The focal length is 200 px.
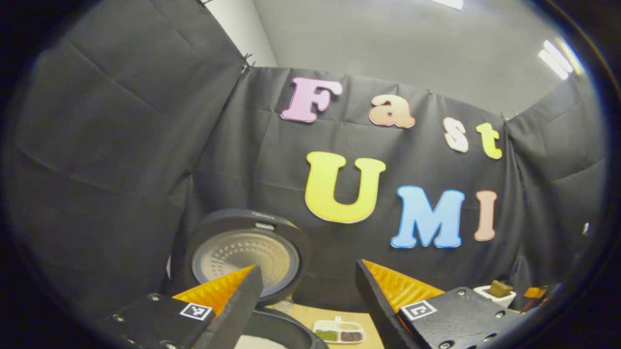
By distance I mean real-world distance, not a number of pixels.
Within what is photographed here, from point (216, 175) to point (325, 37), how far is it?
2463 millimetres

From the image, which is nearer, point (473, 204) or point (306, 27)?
point (473, 204)

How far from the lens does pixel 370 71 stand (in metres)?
2.33

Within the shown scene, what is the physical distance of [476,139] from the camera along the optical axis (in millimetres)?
858

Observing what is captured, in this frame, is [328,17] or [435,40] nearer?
[435,40]

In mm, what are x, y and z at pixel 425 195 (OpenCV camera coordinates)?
(528, 115, 800)

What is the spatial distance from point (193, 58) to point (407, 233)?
1.40m

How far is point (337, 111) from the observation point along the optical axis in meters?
1.03

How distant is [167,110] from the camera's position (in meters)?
0.65

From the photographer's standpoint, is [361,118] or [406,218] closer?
[406,218]

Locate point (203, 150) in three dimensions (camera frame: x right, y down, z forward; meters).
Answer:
(-0.543, -0.131, 0.898)

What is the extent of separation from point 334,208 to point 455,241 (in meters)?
0.63

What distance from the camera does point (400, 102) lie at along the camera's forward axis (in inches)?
39.43

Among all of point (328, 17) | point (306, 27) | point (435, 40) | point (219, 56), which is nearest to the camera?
point (219, 56)

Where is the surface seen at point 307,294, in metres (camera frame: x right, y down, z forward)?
(-0.013, 0.588, 0.711)

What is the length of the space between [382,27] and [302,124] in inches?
77.31

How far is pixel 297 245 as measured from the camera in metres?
0.37

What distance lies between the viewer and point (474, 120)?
0.89m

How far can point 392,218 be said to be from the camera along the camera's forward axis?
2.643ft

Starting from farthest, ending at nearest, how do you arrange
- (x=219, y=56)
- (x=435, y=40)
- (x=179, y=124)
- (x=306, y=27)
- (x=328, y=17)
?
(x=306, y=27), (x=328, y=17), (x=435, y=40), (x=219, y=56), (x=179, y=124)

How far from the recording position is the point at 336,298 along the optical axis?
0.70m

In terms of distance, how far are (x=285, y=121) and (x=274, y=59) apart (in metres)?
2.39

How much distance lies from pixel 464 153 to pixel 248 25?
273.6 cm
